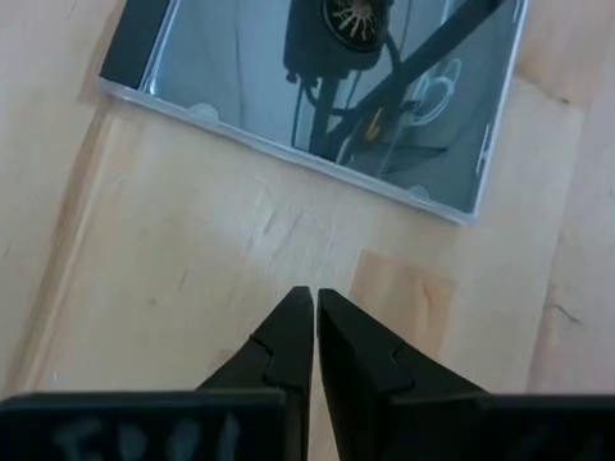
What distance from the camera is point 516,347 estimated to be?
0.177 m

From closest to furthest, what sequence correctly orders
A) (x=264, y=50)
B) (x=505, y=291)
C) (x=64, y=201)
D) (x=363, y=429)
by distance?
(x=363, y=429) → (x=64, y=201) → (x=264, y=50) → (x=505, y=291)

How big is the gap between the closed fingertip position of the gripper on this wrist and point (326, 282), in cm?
4.3

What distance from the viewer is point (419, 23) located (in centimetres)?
17.0

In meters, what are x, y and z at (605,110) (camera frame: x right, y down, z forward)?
(0.136, -0.055, 0.198)

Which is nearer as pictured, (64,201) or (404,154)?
(64,201)

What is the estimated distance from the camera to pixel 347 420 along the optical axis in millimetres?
77

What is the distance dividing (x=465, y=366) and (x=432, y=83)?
0.114m

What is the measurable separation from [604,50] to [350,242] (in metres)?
0.155

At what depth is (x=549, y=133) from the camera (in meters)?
0.188

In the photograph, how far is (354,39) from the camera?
161 millimetres

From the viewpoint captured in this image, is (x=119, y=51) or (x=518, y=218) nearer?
(x=119, y=51)

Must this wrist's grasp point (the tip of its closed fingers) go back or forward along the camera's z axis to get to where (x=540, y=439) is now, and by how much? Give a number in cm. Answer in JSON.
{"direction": "back", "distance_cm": 7.3}

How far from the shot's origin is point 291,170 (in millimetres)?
151

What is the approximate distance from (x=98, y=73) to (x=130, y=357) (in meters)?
0.094

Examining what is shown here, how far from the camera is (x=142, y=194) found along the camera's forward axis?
0.442 ft

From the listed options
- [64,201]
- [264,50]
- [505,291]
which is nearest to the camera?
[64,201]

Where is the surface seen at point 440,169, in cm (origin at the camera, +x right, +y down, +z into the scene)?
(5.3, -2.4, 17.0)

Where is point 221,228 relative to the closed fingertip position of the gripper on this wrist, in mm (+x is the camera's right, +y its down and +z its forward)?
(-33, -21, 32)

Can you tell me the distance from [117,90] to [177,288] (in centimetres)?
6.9

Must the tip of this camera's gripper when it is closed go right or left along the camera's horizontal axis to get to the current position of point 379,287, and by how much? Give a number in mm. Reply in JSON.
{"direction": "right", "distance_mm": 25}

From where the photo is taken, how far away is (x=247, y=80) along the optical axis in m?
0.148

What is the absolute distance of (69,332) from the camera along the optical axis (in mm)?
126

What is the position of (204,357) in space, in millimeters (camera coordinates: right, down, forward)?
(-35, 43, 138)

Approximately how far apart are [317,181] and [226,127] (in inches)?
1.49

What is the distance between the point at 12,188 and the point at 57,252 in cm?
2.4

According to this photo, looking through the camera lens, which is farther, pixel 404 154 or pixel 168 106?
pixel 404 154
